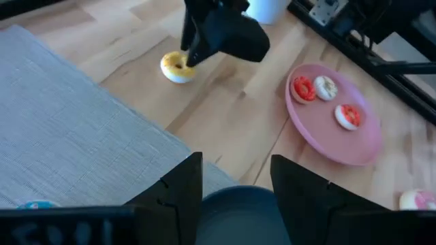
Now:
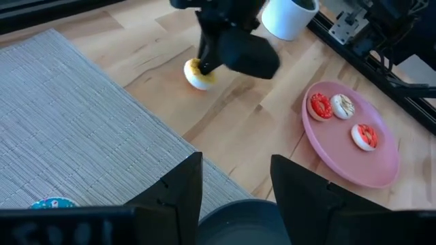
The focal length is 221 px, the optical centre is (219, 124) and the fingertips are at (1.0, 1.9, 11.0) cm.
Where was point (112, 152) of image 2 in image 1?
[92, 150]
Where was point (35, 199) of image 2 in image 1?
[13, 204]
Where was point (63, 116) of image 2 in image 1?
[37, 117]
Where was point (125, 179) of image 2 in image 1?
[108, 176]
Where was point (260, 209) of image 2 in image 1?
[251, 196]
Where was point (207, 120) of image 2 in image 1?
[190, 110]
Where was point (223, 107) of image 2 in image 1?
[205, 96]
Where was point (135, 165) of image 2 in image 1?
[118, 161]
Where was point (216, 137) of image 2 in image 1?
[200, 127]
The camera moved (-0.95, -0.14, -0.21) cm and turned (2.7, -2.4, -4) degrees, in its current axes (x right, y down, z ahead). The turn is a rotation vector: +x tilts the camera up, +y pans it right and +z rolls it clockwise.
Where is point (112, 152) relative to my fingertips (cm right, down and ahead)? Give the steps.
Same point in image 1: (92, 150)
Lens distortion: small
With the camera's turn undone = (92, 150) rotated by (-2.7, 2.4, 4) degrees = (102, 151)
Disparity in x = 102 - 112 = -10 px
Pixels from centre = 102 - 219 = -117 px
Depth = (focal length * move right - pixels from centre * move ahead) / disparity = (221 * (-0.95) - (-117) * (-0.21)) / (-10) = (-209.95 - 24.57) / (-10) = -234.52 / (-10) = 23.5 cm
Right of the camera = (x - centre x) * depth / focal length = (112 - 219) * 23.5 / 221 = -11.4 cm
Down from the camera = (y - centre y) * depth / focal length = (152 - 124) * 23.5 / 221 = 3.0 cm
Offset = (right, down, depth) - fingertips = (-11.4, 3.0, 23.5) - (1.0, 1.9, 11.0) = (-12.4, 1.1, 12.5) cm
Is that point where the fingertips would close? no
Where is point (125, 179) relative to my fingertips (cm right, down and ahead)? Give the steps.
Same point in image 1: (108, 176)
Lens distortion: small
With the camera's turn undone = (108, 176) rotated by (-2.7, 2.4, 4) degrees = (115, 178)
Disparity in x = 115 - 125 = -10 px
Pixels from centre = 115 - 219 = -104 px
Depth = (focal length * move right - pixels from centre * move ahead) / disparity = (221 * (-0.95) - (-104) * (-0.21)) / (-10) = (-209.95 - 21.84) / (-10) = -231.79 / (-10) = 23.2 cm
Right of the camera = (x - centre x) * depth / focal length = (125 - 219) * 23.2 / 221 = -9.9 cm
Down from the camera = (y - centre y) * depth / focal length = (179 - 124) * 23.2 / 221 = 5.8 cm
Offset = (right, down, depth) - fingertips = (-9.9, 5.8, 23.2) - (1.0, 1.9, 11.0) = (-10.9, 3.9, 12.2) cm
Is that point where the fingertips would close? no
